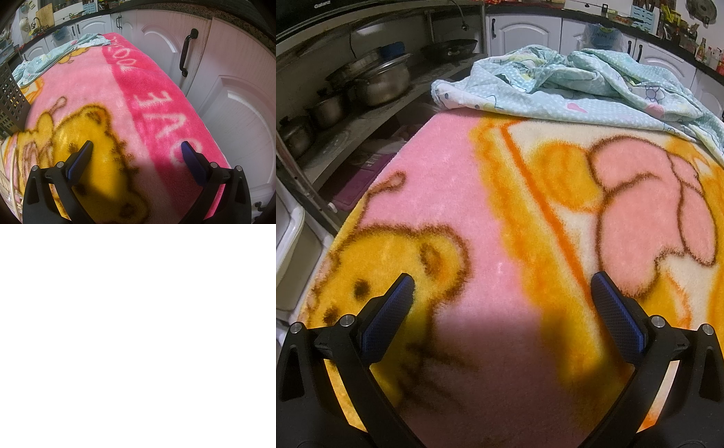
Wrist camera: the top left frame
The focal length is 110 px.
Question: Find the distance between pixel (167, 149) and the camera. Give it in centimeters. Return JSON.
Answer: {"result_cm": 10}

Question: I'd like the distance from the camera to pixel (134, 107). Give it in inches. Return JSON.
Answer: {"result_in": 5}

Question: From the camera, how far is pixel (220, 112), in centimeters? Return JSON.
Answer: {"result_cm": 16}

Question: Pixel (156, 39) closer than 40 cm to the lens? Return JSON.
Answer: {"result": true}

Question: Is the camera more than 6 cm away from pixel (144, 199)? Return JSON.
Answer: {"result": true}

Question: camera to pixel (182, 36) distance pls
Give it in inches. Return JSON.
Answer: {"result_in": 7}

